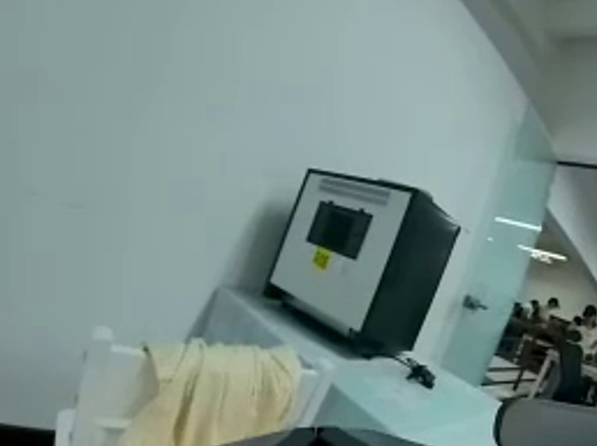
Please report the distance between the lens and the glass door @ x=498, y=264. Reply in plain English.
Approximately 228.5 cm.
